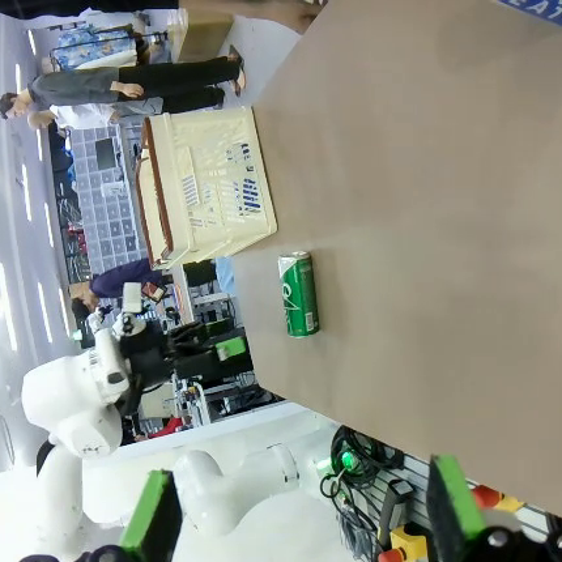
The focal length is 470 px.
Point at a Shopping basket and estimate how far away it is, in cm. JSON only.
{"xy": [209, 182], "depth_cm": 79.5}
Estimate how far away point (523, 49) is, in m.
0.267
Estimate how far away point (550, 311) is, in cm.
31.1
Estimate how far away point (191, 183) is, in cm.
78.1
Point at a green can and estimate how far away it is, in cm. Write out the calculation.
Pixel: (298, 294)
Edges: (293, 252), (304, 337)
Span in the image = √((304 - 293)² + (337 - 252)²) = 86 px
Actual span ≈ 13.3 cm
Distance = focal length · actual span / span in the image = 470 · 13.3 / 86 = 72.7 cm
